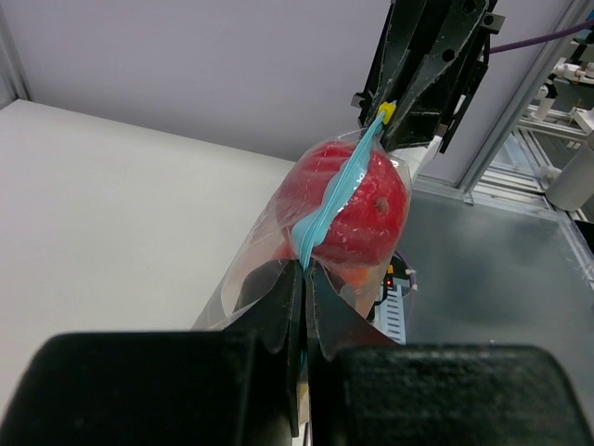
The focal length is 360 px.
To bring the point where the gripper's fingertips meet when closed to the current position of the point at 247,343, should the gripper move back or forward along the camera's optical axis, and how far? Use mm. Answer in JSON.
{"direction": "back", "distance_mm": 111}

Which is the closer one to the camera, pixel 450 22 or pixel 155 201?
pixel 450 22

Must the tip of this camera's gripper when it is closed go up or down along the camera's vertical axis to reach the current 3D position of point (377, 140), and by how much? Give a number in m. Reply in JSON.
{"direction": "up", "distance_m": 0.066}

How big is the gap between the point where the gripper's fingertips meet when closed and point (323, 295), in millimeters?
47

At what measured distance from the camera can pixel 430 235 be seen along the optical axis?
2.314 ft

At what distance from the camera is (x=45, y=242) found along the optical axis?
53.7 cm

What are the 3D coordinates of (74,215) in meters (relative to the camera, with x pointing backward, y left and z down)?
(-0.582, 0.368, -0.014)

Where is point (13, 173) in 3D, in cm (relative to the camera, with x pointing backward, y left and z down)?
(-62.3, 50.1, -8.7)

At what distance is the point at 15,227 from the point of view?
1.791 ft

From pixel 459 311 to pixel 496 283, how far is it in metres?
0.11

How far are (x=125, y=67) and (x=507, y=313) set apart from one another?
2.809ft

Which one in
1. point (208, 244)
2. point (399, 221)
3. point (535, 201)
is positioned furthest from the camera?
point (535, 201)

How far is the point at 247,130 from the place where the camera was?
80.0cm

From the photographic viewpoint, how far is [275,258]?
15.1 cm

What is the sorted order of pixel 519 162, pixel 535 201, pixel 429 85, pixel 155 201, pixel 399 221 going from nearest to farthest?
1. pixel 399 221
2. pixel 429 85
3. pixel 155 201
4. pixel 535 201
5. pixel 519 162

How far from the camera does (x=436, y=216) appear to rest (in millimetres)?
749

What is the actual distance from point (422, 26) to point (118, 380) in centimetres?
28.7

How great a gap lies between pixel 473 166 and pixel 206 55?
1.999ft

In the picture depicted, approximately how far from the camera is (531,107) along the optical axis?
4.047ft

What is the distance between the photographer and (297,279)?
0.12 metres

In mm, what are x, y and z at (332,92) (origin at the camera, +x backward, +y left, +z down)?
(-719, -62, -260)

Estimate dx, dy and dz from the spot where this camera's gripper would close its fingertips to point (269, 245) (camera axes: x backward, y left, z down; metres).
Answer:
(-0.011, 0.015, -0.009)

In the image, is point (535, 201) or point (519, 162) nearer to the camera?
point (535, 201)

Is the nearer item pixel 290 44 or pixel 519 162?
pixel 290 44

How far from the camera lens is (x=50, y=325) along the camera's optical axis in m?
0.45

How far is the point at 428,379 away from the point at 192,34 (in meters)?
0.77

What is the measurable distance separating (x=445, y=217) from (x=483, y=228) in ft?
0.27
